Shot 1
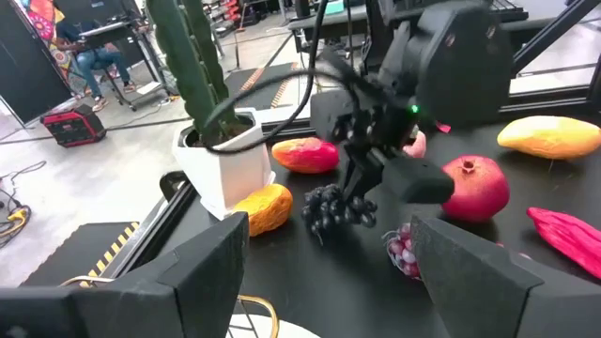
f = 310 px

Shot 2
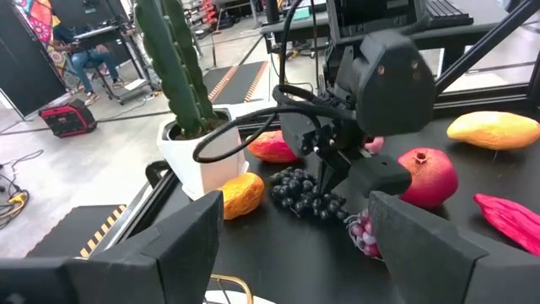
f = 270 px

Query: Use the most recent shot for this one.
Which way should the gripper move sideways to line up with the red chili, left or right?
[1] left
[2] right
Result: 2
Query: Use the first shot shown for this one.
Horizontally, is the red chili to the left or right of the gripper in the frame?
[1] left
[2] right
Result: 2
